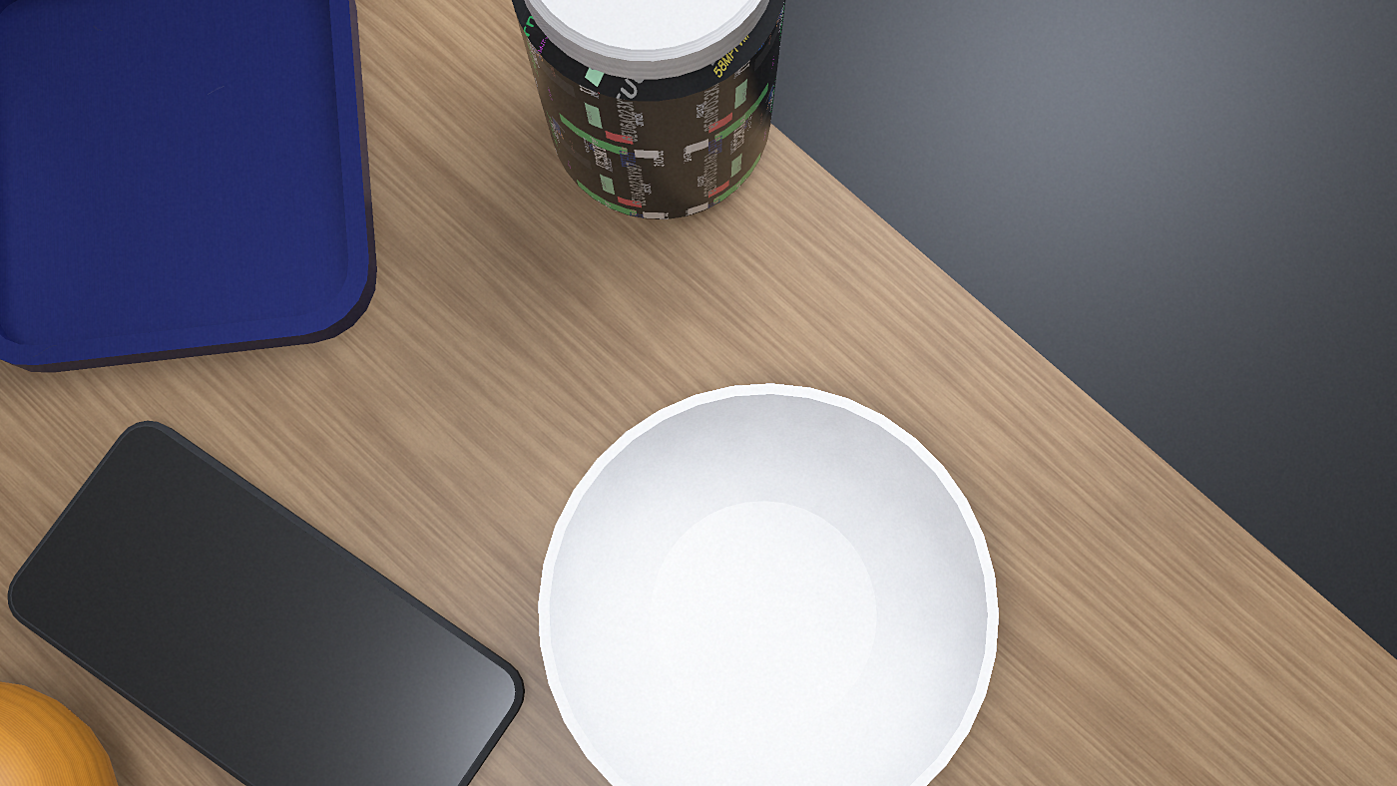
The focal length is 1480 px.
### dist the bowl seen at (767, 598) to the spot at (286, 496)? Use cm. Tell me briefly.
I get 14.9 centimetres.

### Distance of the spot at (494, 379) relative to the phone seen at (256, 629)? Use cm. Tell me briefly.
The distance is about 10.2 centimetres.

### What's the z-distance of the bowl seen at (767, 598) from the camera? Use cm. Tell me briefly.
44.0 centimetres from the camera.

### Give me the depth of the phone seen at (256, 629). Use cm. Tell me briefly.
The camera is 43.5 centimetres from the phone seen at (256, 629).

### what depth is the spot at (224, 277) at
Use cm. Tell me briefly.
Close to 46.0 centimetres.

